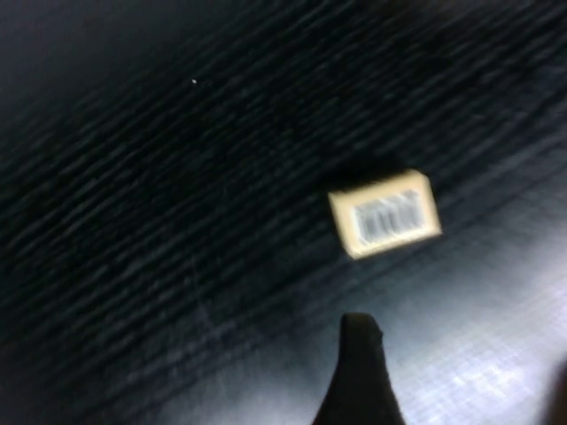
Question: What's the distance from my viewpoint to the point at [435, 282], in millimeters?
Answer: That's 188mm.

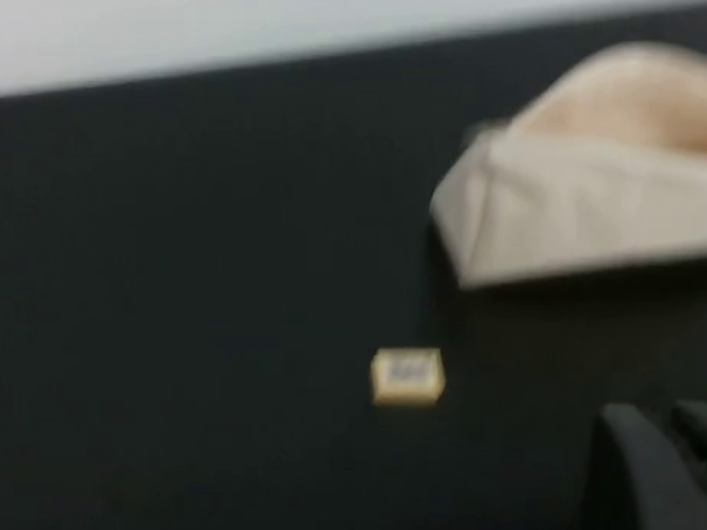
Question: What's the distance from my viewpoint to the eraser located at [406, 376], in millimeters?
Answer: That's 465mm.

